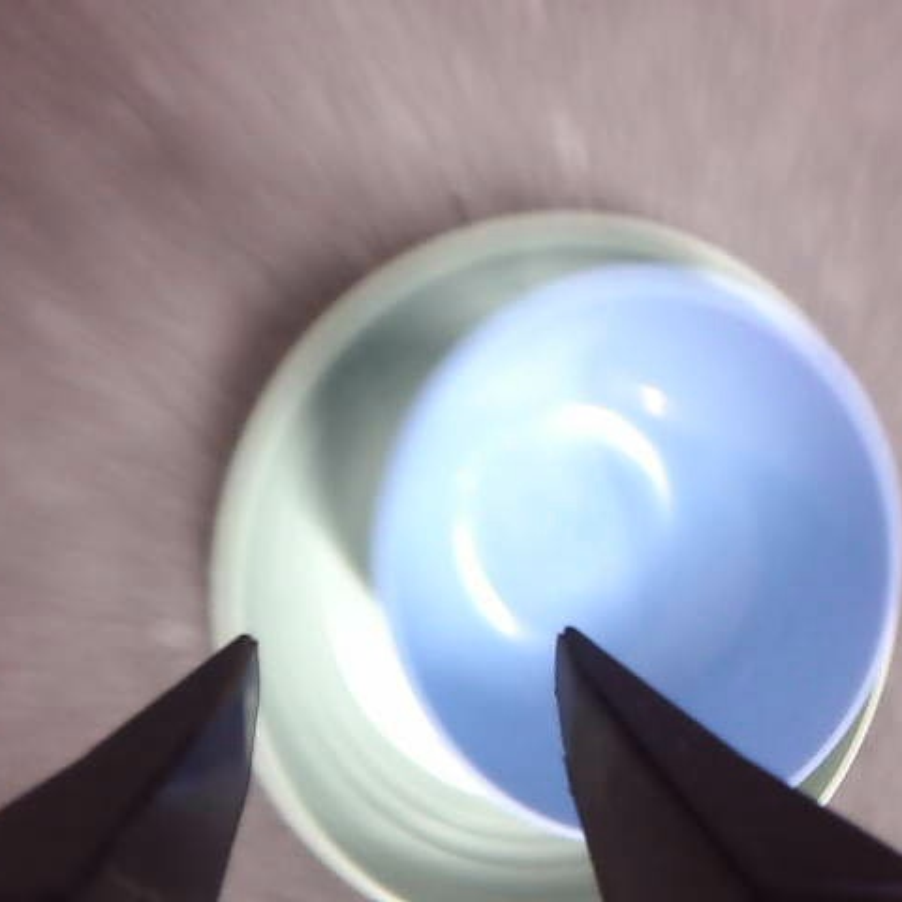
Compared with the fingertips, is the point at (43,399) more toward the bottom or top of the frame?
top
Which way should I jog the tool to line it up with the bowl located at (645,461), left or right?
right
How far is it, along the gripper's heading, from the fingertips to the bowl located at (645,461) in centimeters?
14.2 centimetres
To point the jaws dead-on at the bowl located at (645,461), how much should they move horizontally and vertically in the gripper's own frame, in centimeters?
7.2 centimetres to the right and 2.4 centimetres down
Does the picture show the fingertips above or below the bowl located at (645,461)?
below
